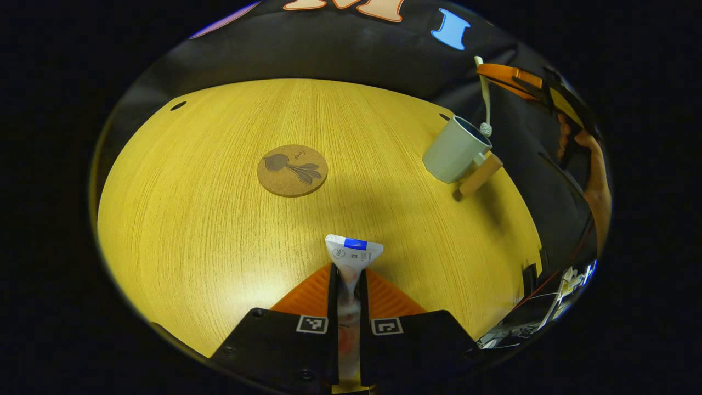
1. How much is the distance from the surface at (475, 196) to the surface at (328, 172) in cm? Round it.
27cm.
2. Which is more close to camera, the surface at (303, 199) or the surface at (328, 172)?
The surface at (303, 199).
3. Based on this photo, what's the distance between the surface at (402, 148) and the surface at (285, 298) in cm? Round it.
30cm.
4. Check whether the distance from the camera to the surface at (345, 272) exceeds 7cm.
Yes.
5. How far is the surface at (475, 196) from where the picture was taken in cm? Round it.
27cm.
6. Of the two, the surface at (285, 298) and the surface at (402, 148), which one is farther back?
The surface at (402, 148).
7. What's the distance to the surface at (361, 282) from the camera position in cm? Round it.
12cm.
